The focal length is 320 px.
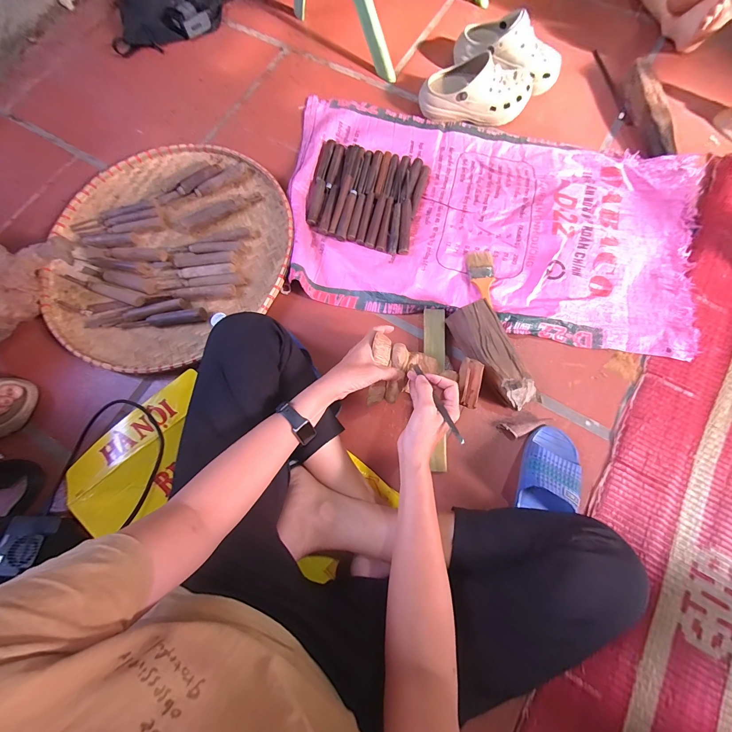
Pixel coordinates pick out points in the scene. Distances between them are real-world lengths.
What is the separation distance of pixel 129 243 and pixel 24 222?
0.25 meters

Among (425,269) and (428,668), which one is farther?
(425,269)

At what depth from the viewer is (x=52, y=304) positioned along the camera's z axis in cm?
60.7

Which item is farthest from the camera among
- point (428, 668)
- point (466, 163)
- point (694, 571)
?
point (466, 163)

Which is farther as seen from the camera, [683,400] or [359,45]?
[359,45]

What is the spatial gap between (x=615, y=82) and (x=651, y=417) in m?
0.78

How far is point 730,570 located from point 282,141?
1.14 m

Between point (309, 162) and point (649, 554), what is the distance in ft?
3.09

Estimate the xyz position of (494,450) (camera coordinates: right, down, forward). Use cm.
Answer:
(22.0, 14.5, 54.1)

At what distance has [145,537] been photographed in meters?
0.28

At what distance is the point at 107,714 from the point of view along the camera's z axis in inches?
7.37

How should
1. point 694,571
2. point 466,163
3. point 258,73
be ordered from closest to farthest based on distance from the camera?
point 694,571 → point 466,163 → point 258,73

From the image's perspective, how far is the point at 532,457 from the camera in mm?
496

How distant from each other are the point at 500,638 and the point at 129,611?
0.37 metres

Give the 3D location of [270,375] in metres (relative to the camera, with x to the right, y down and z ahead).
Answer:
(-0.135, 0.013, 0.447)

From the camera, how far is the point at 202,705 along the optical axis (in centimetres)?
22.5

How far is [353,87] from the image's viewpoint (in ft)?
2.48

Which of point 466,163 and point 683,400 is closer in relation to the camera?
point 683,400

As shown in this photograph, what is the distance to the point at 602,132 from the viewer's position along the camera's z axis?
27.94 inches

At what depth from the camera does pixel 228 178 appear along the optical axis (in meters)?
0.68

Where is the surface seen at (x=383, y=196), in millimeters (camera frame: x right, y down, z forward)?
(35, -352, 657)

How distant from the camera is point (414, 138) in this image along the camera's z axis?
2.333 feet

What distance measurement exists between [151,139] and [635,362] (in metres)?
1.13
